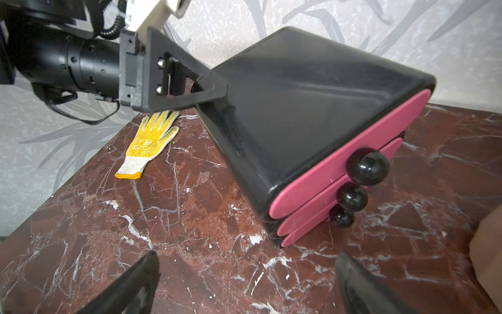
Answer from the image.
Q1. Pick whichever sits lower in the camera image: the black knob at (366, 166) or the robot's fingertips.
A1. the robot's fingertips

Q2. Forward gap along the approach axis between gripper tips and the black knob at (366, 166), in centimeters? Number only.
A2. 6.2

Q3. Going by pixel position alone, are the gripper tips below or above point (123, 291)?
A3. above

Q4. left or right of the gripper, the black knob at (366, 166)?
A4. right

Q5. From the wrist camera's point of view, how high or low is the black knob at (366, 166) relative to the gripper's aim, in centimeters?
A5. up: 2.0

